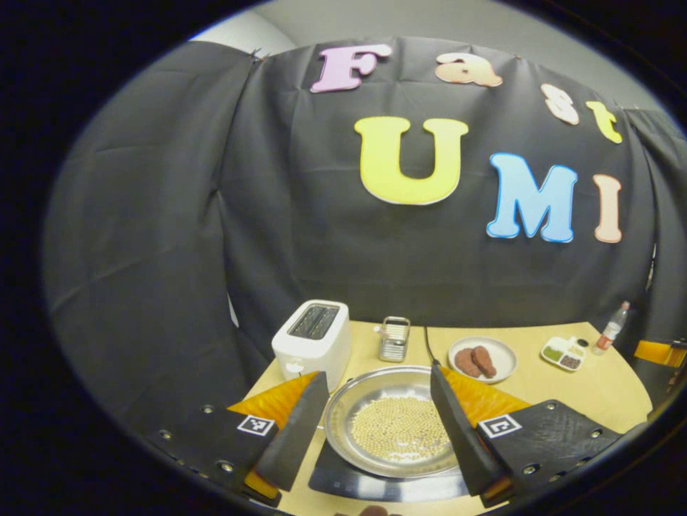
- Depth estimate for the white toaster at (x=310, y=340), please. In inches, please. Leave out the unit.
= 18.8
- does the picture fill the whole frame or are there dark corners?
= the corners are black because of the wide, round fisheye view.
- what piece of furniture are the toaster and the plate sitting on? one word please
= table
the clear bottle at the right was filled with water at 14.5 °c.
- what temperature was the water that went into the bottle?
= 14.5 °c
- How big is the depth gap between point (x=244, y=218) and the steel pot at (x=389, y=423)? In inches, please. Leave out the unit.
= 17.3
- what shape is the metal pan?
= it's round.
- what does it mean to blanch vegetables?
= boil them briefly, then cool them quickly
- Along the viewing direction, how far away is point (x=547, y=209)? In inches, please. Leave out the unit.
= 20.6
